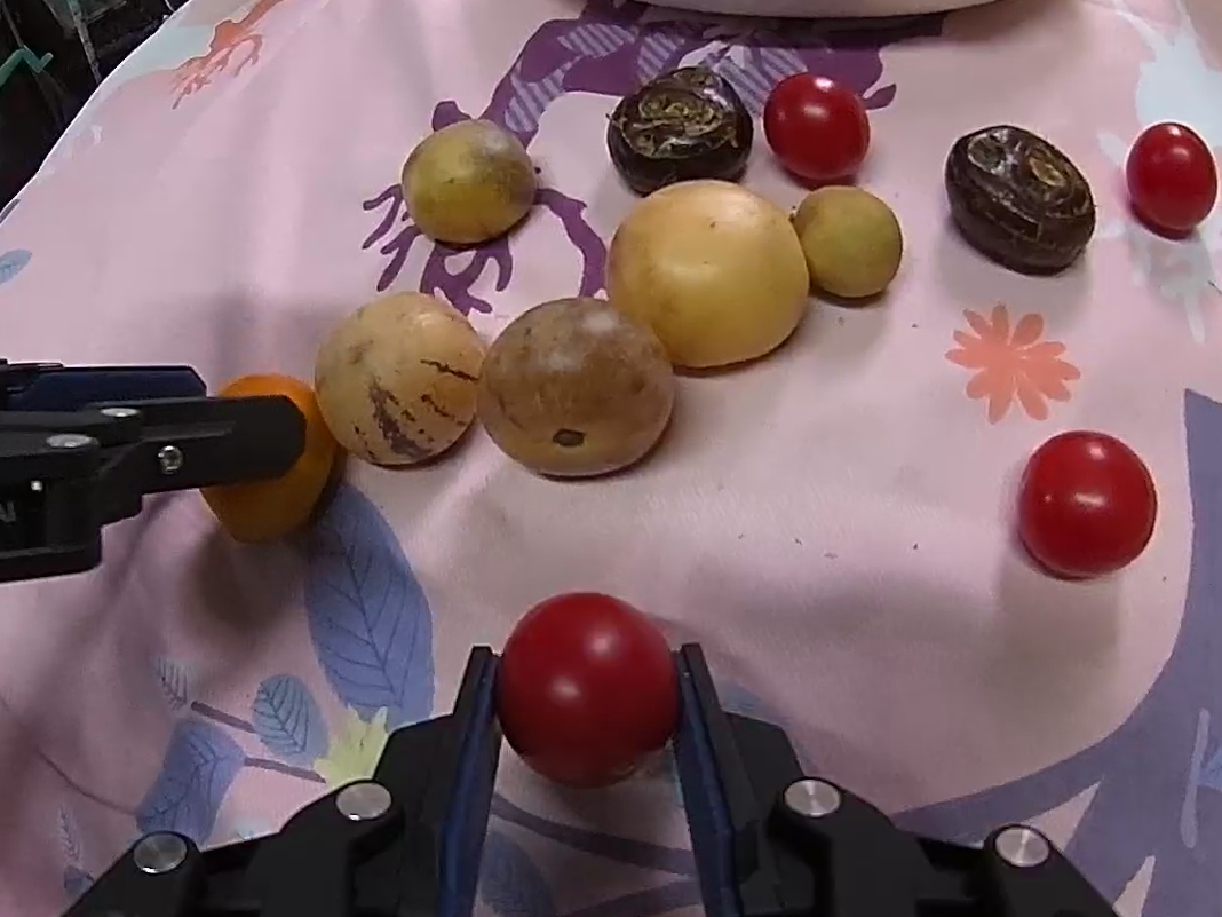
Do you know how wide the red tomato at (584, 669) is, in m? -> 0.028 m
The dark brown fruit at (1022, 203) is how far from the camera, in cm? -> The camera is 13.9 cm from the dark brown fruit at (1022, 203).
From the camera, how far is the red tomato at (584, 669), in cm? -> Roughly 10.4 cm from the viewpoint.
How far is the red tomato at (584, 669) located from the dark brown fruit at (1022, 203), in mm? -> Somewhere around 148 mm.
